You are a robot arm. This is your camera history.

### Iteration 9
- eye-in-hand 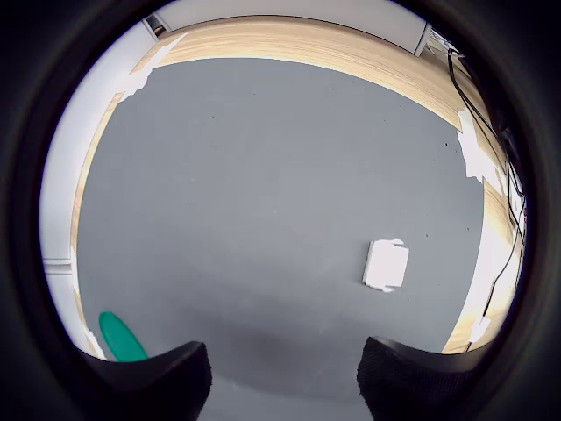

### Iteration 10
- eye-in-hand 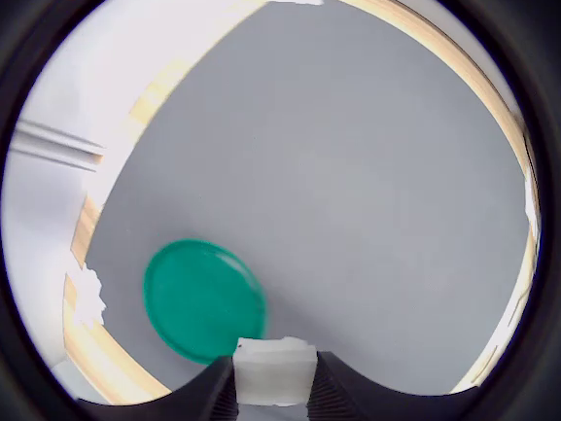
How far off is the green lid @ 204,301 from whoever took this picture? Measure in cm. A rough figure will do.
approximately 16 cm
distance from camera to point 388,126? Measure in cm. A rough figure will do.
approximately 16 cm
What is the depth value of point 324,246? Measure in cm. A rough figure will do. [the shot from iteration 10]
approximately 16 cm
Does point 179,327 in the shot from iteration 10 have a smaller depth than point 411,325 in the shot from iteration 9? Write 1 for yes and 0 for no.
0
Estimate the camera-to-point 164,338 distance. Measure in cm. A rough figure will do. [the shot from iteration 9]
approximately 14 cm
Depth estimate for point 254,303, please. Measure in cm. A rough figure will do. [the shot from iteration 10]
approximately 16 cm
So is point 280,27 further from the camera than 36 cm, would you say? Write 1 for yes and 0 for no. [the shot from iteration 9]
0
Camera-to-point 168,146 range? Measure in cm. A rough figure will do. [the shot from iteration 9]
approximately 16 cm
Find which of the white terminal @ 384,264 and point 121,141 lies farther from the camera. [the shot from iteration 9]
point 121,141
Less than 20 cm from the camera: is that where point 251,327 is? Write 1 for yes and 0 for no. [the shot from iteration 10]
1
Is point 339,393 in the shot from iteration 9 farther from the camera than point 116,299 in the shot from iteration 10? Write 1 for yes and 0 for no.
0
